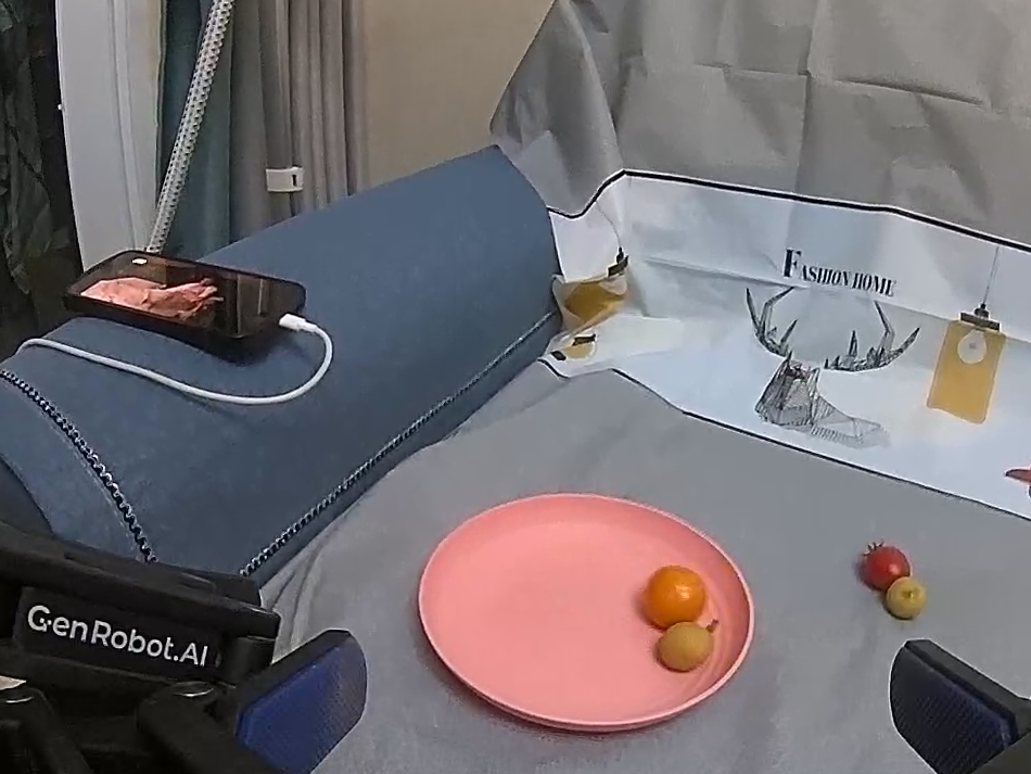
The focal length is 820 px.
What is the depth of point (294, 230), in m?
0.587
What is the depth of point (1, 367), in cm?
36.7
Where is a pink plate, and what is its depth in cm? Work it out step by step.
Location: (531, 598)
Edges: (419, 589), (750, 636)
Apparent span = sqrt((750 - 419)^2 + (636 - 589)^2) = 334 px
Real span: about 19.7 cm
Depth = focal length * real span / apparent span = 820 * 19.7 / 334 = 48.4 cm
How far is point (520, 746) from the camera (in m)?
0.404
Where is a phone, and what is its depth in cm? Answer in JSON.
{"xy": [217, 309], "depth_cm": 43.7}
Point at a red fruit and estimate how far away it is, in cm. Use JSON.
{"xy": [881, 565], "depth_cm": 54.2}
